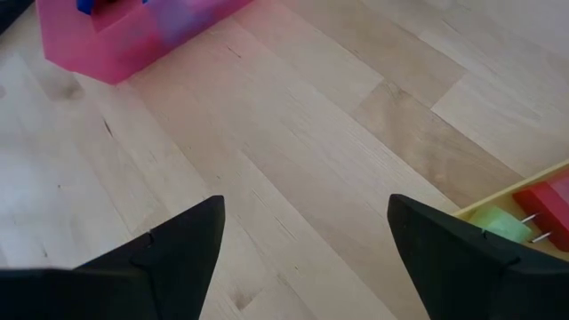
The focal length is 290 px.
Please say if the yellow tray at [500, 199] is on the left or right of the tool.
right
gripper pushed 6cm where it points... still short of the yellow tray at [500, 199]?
yes
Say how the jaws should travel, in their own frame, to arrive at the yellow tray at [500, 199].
right 14.9cm, then down 4.5cm, then forward 9.2cm
